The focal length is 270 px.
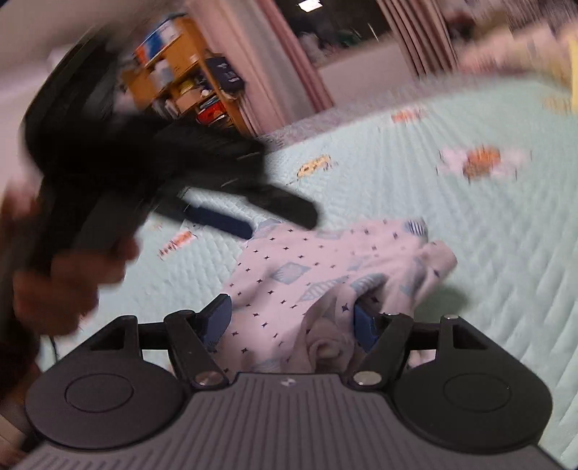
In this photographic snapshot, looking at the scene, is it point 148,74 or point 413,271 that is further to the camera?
point 148,74

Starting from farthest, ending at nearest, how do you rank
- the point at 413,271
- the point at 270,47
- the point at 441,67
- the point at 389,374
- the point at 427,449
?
1. the point at 270,47
2. the point at 441,67
3. the point at 413,271
4. the point at 389,374
5. the point at 427,449

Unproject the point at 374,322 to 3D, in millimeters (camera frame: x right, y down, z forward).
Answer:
(31, 31, 92)

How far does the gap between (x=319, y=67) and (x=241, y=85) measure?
29.38 inches

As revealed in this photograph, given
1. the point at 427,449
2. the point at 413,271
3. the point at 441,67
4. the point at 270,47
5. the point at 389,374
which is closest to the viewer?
the point at 427,449

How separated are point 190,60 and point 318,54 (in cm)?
118.7

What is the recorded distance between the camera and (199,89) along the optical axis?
7.178ft

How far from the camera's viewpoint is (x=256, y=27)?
1922mm

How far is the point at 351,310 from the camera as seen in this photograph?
0.366 ft

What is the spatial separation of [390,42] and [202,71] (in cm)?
176.0

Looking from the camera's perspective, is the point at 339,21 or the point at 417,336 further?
the point at 339,21

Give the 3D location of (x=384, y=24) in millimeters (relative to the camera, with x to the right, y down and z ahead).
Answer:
(920, -2068, 1919)

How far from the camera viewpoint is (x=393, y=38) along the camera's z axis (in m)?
1.762

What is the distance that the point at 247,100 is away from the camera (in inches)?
91.51

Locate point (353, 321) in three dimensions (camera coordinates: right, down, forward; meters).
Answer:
(0.027, 0.037, 0.111)

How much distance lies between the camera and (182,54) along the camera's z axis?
1.941 m

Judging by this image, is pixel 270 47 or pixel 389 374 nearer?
pixel 389 374

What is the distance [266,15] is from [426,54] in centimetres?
144.8

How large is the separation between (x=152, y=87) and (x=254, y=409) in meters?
3.012

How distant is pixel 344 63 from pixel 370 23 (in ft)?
2.435

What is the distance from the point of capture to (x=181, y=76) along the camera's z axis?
2125 mm

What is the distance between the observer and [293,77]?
2.136 meters

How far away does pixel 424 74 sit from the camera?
1758 millimetres
